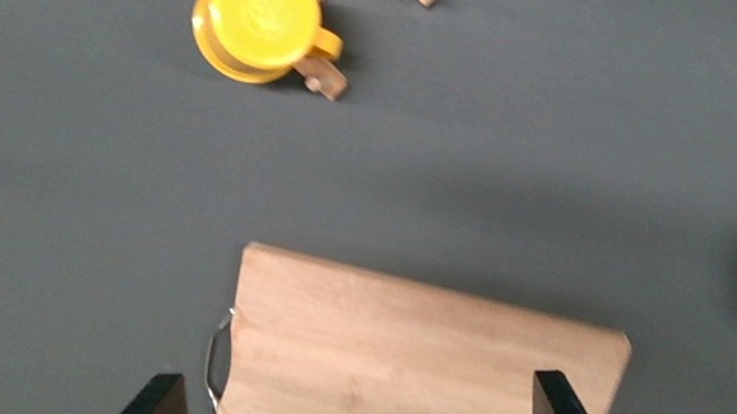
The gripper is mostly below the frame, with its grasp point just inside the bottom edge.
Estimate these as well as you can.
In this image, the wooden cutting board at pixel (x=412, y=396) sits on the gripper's right.
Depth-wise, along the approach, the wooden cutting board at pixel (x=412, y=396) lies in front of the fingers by 34cm.
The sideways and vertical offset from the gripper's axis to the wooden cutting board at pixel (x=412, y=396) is 2cm to the right and 15cm down.
